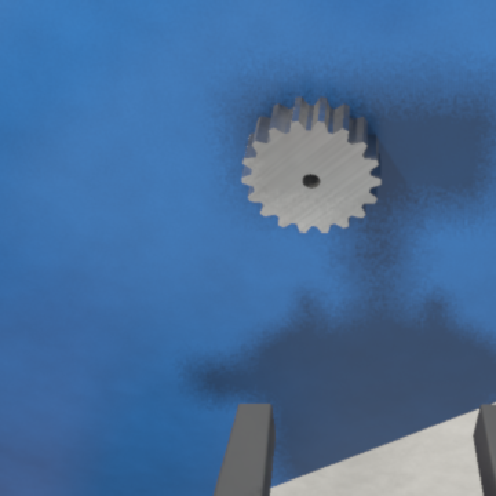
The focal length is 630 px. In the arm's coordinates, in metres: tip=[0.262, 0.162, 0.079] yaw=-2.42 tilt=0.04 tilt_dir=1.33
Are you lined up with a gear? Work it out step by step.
Gear: pixel (317, 152)
Going straight down, the gripper lands at: (373, 112)
Gap right in the image ~ -0.017 m
Gap up in the image ~ -0.005 m
Image right, in the arm's axes = (cos(yaw), sin(yaw)) = (cos(-2.42), sin(-2.42)) = (-0.751, -0.661)
Image up, in the arm's axes = (-sin(yaw), cos(yaw)) = (0.661, -0.751)
Move = gap right * image right + gap up * image up = -0.017 * (-0.751, -0.661) + (-0.005) * (0.661, -0.751) = (0.009, 0.015) m
Goal = tip + move = (0.262, 0.162) + (0.009, 0.015) = (0.271, 0.177) m
Length of the move = sqrt(0.009**2 + 0.015**2) = 0.017 m
Lined up (within 0.02 m)? 0.017 < 0.02, so yes
